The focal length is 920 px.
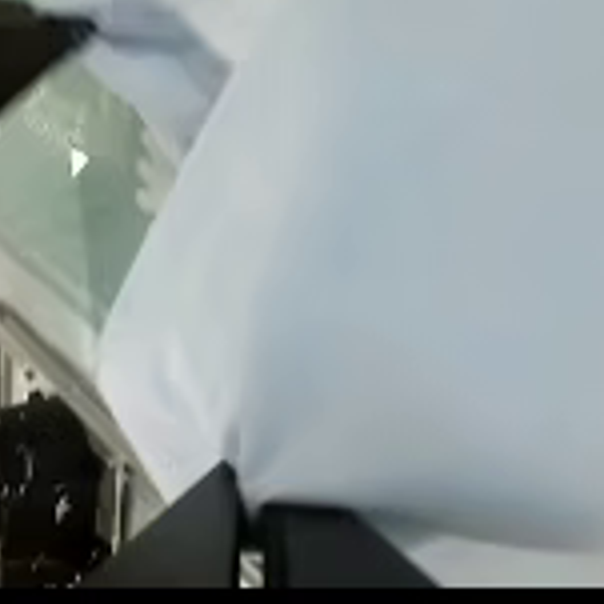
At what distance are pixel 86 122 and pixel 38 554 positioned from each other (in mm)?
317

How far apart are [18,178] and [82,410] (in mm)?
183

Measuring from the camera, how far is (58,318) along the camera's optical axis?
0.681 metres

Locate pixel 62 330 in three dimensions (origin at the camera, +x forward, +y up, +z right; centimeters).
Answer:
(68.0, -2.1, -18.0)

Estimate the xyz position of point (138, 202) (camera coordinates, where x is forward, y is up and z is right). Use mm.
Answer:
(553, 61, -100)

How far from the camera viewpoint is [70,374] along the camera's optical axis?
68.4cm

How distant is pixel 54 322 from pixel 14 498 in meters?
0.134

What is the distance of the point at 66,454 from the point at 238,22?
37.9 cm

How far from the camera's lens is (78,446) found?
68.4cm

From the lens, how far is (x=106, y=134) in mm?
567

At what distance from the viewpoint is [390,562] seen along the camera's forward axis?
140 millimetres

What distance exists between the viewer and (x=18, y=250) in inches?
28.14

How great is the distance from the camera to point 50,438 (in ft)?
2.218

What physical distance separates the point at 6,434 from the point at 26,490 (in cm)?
4.5

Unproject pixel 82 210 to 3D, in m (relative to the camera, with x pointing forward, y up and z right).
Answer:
(0.615, 0.063, -0.149)

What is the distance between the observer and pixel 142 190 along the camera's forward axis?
21.46 inches

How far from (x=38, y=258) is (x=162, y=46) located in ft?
0.957

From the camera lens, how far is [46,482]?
2.166 ft
